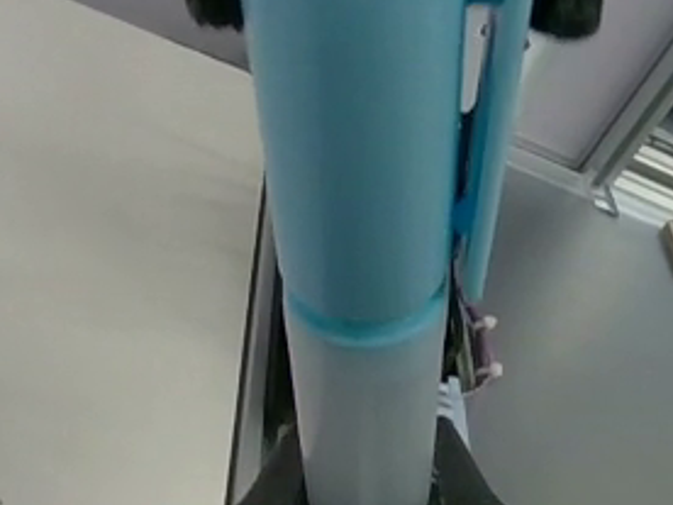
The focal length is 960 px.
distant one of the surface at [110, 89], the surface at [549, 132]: the surface at [549, 132]
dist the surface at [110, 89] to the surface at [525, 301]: 0.310 m
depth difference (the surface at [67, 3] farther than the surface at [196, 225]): 0.125 m
